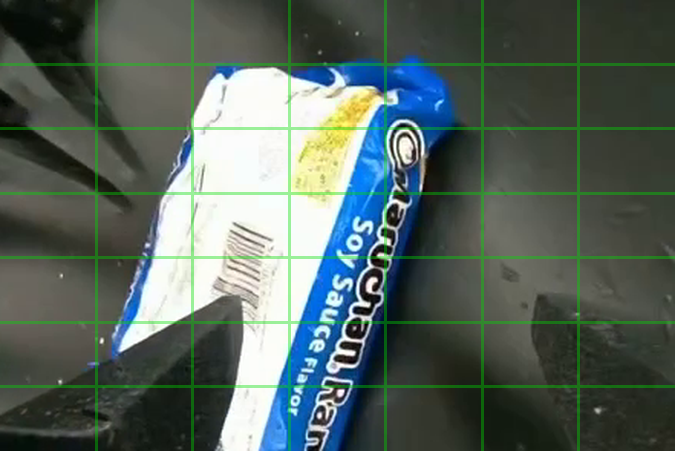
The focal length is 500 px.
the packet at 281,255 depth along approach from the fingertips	2.6 cm
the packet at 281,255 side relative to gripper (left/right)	Left
